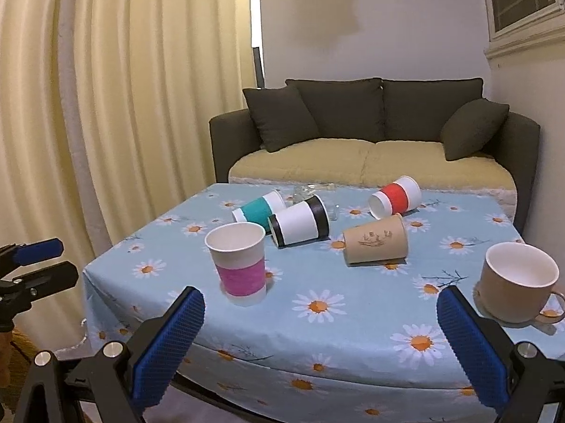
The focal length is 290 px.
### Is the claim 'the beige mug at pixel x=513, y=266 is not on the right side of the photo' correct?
no

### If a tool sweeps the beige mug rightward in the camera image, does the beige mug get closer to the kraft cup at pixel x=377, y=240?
no

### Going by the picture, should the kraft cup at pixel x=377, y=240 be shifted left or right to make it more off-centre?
right

